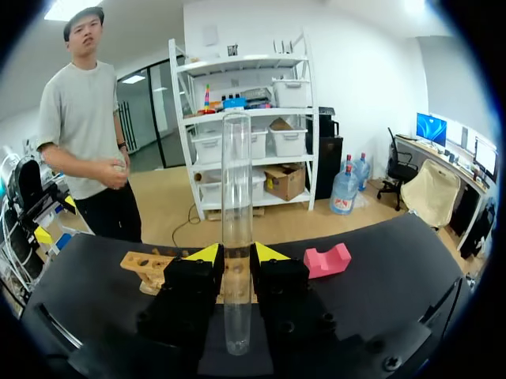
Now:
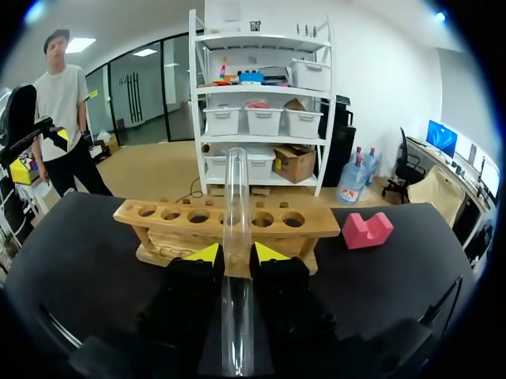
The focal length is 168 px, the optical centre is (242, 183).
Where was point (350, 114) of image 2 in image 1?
[336, 123]
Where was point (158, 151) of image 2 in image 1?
[154, 178]
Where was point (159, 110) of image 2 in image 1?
[151, 136]
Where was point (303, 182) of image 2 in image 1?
[296, 199]
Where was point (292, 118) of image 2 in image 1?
[278, 138]
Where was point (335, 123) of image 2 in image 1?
[321, 136]
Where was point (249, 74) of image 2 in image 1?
[232, 100]
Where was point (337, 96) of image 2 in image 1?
[321, 108]
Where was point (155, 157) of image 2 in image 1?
[152, 185]
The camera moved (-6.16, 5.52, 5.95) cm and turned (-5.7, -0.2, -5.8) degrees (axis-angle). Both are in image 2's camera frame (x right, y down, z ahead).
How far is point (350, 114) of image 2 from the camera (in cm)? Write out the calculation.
Same point in image 1: (336, 123)
Lens distortion: too large to triangulate
Depth ≈ 137.9 cm
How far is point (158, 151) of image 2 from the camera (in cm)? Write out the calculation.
Same point in image 1: (154, 178)
Lens distortion: too large to triangulate
Depth ≈ 281.4 cm
